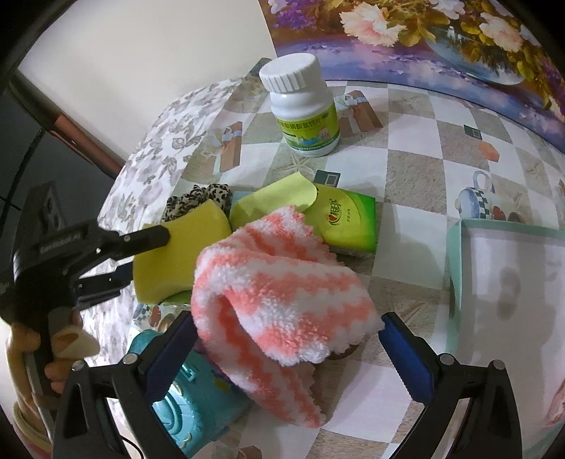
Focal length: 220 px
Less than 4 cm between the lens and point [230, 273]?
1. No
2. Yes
1. No
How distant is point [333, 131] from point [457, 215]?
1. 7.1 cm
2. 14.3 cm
2. 14.3 cm
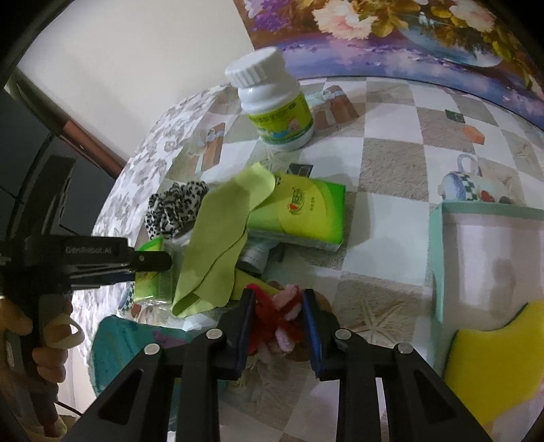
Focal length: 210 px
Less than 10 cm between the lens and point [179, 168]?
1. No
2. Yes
1. No
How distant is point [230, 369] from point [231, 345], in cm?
1.1 cm.
